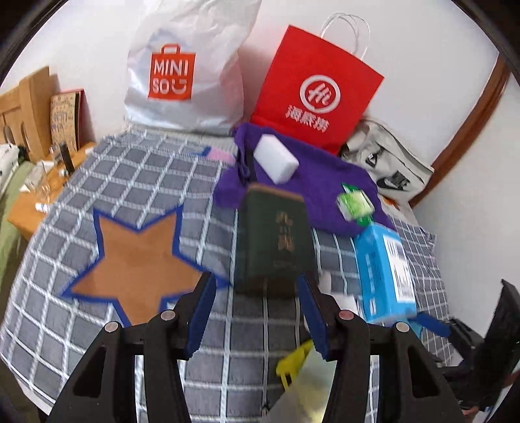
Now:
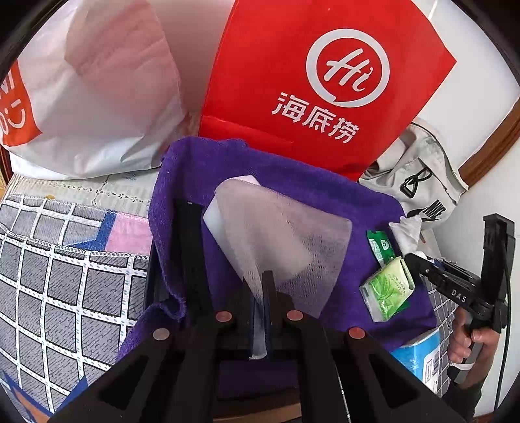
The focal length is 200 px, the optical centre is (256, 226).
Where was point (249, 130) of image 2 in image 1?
[274, 124]
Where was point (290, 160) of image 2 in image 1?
[294, 139]
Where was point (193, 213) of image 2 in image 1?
[249, 152]
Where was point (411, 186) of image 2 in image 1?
[373, 160]
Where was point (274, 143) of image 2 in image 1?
[286, 131]
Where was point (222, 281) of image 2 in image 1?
[262, 176]
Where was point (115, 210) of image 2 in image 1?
[211, 146]
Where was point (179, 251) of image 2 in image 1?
[245, 160]
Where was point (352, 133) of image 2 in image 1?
[326, 126]
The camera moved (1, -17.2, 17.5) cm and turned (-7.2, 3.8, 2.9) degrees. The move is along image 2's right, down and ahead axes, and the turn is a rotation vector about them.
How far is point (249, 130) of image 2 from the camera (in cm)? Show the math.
Same point in image 1: (274, 124)
Lens distortion: too large to triangulate
Depth by eye ≈ 19.1 cm
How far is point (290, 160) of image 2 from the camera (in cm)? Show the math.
Same point in image 1: (294, 139)
Lens distortion: too large to triangulate
Depth by eye ≈ 20.6 cm
